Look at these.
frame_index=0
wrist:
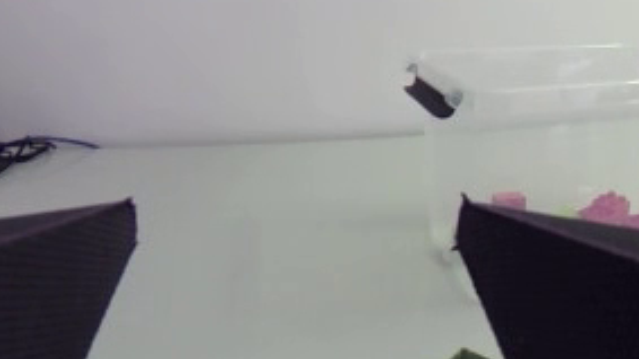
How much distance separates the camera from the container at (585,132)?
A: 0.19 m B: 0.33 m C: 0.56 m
B
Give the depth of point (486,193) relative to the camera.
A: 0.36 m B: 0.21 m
A
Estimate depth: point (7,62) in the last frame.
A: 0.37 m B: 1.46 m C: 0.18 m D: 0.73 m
D
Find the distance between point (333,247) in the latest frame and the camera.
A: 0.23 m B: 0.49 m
B
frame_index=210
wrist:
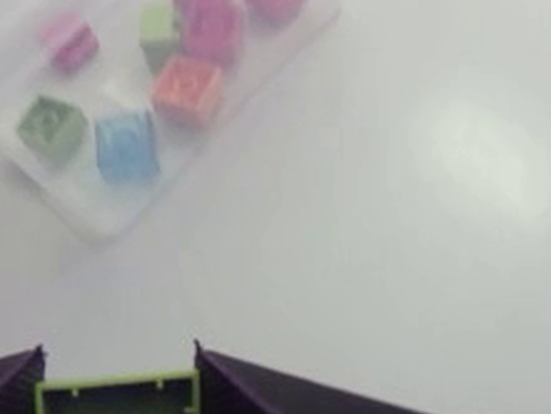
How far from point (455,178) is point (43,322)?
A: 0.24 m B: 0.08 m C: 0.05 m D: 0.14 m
A
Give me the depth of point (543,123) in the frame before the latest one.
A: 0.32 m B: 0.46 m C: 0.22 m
A
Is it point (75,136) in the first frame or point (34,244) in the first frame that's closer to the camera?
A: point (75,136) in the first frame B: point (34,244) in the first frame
B
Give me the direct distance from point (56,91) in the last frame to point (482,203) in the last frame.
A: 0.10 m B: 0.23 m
B
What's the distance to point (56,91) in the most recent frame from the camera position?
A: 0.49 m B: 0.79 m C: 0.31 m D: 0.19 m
D
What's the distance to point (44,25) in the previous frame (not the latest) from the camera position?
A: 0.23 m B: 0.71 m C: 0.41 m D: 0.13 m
B
